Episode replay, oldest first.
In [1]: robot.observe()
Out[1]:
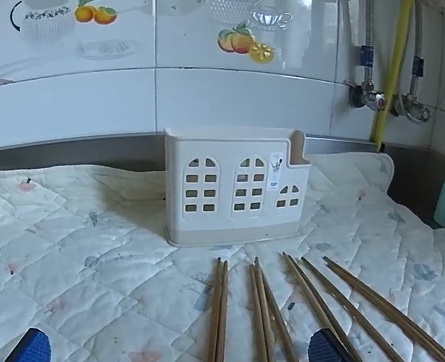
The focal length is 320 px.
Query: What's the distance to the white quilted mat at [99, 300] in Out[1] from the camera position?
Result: 294 mm
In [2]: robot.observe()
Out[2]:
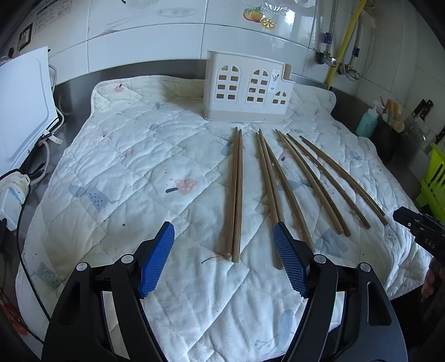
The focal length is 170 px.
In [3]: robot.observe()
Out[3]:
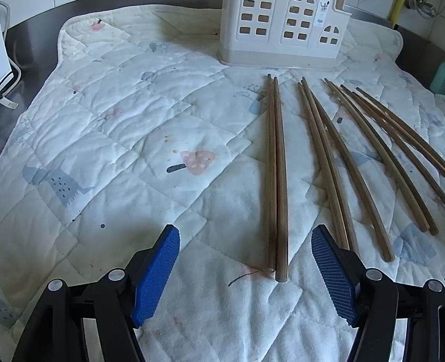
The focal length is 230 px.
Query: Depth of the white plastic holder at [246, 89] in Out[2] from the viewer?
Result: 300 mm
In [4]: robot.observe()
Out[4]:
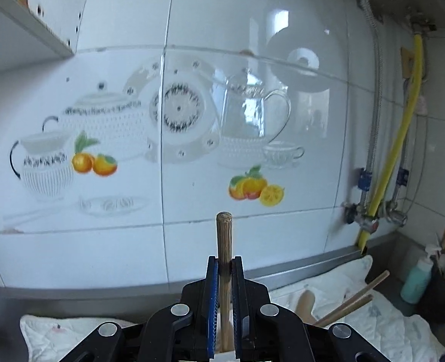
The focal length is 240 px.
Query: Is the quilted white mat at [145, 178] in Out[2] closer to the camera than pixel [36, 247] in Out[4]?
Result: yes
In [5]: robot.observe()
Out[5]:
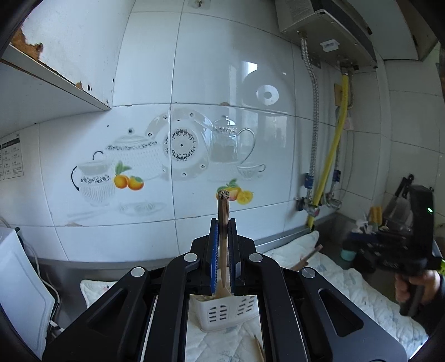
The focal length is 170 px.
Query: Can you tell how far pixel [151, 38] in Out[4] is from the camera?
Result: 264 mm
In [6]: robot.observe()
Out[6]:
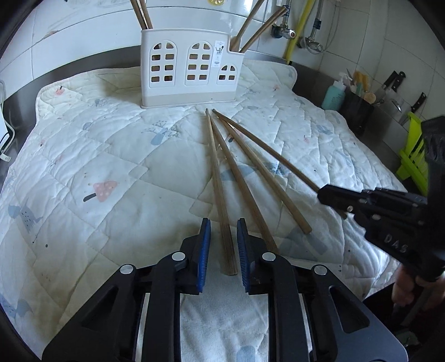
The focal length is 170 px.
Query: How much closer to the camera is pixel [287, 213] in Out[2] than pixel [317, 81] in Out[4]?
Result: 169 mm
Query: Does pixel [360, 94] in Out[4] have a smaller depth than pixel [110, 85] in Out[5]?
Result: no
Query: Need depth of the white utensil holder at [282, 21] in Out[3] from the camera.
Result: 243 mm
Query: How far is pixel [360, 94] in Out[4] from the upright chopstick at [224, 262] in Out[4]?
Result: 453 mm
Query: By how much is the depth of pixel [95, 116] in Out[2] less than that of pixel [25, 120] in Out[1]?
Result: 131 mm
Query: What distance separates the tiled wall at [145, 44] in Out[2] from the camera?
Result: 307 mm
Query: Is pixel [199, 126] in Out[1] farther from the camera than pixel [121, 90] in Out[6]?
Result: yes
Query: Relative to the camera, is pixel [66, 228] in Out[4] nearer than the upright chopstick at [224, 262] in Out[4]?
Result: no
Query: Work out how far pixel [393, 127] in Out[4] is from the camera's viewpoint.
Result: 453 mm
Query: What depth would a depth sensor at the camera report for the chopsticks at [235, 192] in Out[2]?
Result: 199 mm
